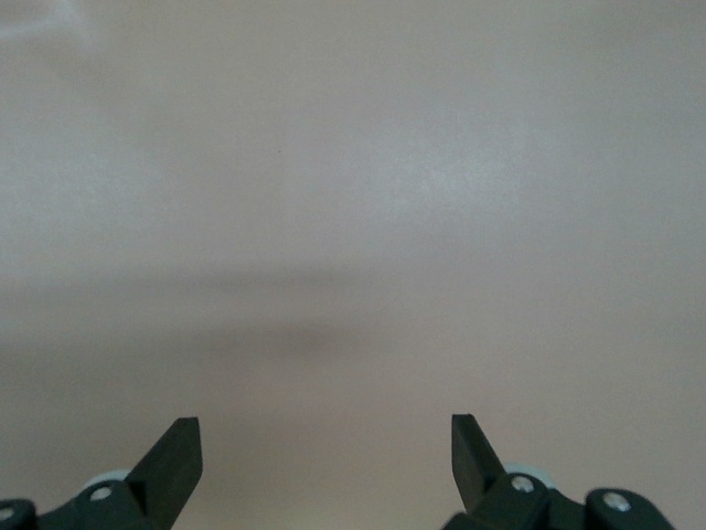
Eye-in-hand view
Q: Checking: how far is the spot at pixel [25, 380] from my camera right now (inches)? Return JSON.
A: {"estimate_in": 25.6}
Q: At what distance from the camera does the spot at pixel [109, 255] appear (inches)? Return JSON.
A: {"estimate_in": 24.6}
Q: Camera-to-spot at pixel [493, 239] range (inches)? Return JSON.
A: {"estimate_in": 23.8}
Q: Depth to the spot at pixel [493, 509], please. Report lengths in inches. Return JSON.
A: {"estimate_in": 3.8}
Q: For this image, determine the depth of the spot at pixel [440, 285]. Report lengths in inches. Return JSON.
A: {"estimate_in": 24.2}
Q: Estimate how far from the lens the spot at pixel [158, 346] is. Report lengths in inches. Return JSON.
A: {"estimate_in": 25.1}
